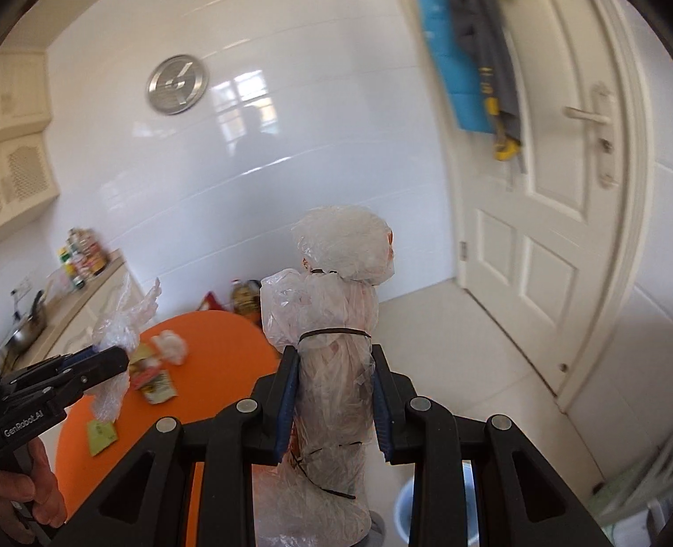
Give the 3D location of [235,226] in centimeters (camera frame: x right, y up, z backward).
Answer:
(-48.3, 22.8, -123.1)

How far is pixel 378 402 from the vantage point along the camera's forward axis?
8.4 cm

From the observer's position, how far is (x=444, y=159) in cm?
120.6

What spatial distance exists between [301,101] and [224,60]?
421 mm

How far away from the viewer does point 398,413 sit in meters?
0.07

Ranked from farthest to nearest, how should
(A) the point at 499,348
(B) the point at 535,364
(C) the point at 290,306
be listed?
(A) the point at 499,348 > (B) the point at 535,364 > (C) the point at 290,306

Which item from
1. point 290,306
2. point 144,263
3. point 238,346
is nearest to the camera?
point 290,306

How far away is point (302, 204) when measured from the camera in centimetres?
124.4

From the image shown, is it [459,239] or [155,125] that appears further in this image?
[459,239]

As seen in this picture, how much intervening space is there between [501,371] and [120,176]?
6.572 ft

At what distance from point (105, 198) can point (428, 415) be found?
1.60m

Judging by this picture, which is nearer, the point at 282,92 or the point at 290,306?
the point at 290,306

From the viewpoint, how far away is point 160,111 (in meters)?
0.88

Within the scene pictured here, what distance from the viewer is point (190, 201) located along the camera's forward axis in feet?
3.70

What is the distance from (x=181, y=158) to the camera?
3.368 feet

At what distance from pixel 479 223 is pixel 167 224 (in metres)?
1.50

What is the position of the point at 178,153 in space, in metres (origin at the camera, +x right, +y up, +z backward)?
(-0.720, 0.557, -1.012)

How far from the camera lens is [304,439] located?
0.300 feet

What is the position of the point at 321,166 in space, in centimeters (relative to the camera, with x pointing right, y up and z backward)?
(-6.8, 48.6, -117.5)

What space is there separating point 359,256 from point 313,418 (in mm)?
67

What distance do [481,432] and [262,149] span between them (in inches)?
49.06

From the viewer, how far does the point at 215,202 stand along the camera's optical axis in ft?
3.81

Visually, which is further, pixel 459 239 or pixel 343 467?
pixel 459 239
